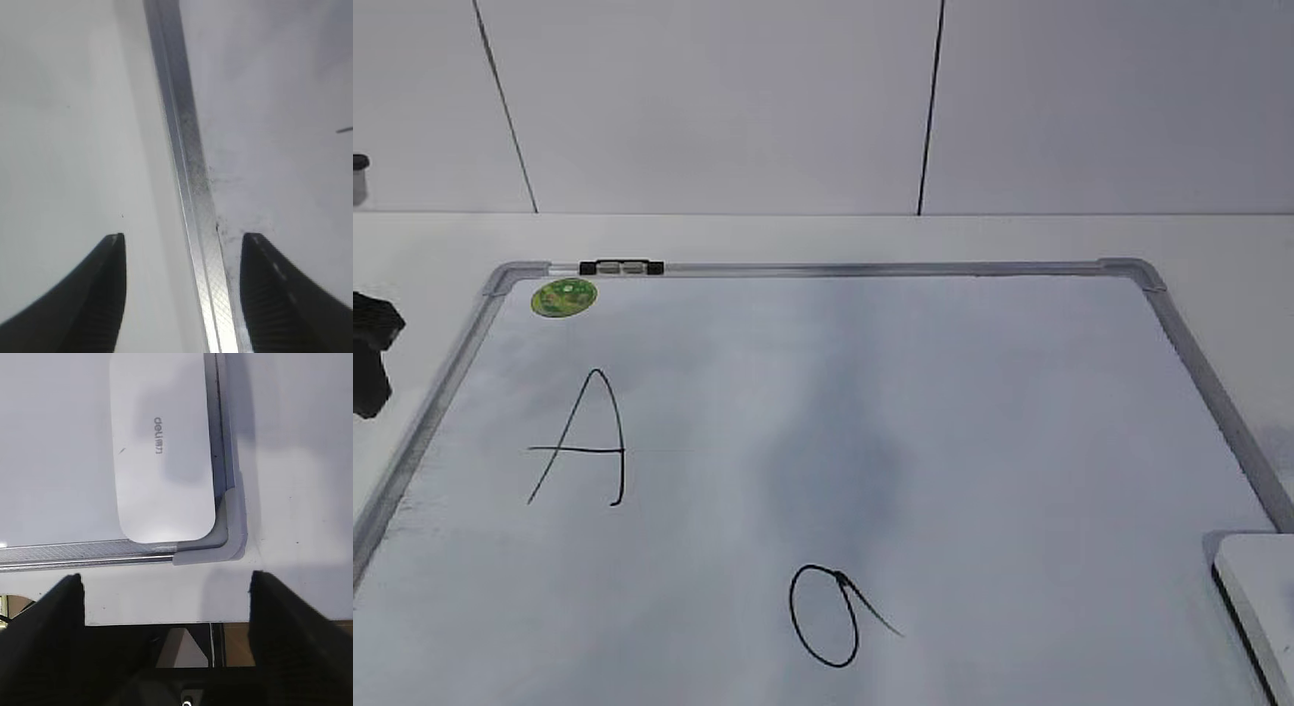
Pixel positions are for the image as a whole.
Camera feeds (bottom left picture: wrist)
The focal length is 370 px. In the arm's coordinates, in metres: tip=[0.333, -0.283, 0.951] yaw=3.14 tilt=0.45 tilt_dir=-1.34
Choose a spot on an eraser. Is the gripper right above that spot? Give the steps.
Eraser: pixel (162, 442)
Spot straight below the gripper: (182, 558)
Error right in the image: about -0.011 m
Error up in the image: about 0.075 m
Image right, in the arm's axes = (cos(yaw), sin(yaw)) = (cos(3.14), sin(3.14)) = (-1.000, 0.002)
Image up, in the arm's axes = (-sin(yaw), cos(yaw)) = (-0.002, -1.000)
Move = error right * image right + error up * image up = -0.011 * (-1.000, 0.002) + 0.075 * (-0.002, -1.000) = (0.011, -0.075) m
Goal = tip + move = (0.333, -0.283) + (0.011, -0.075) = (0.344, -0.358) m
Length of the move = sqrt(0.011^2 + (-0.075)^2) = 0.076 m
Lined up (within 0.02 m)? 0.076 >= 0.02, so no
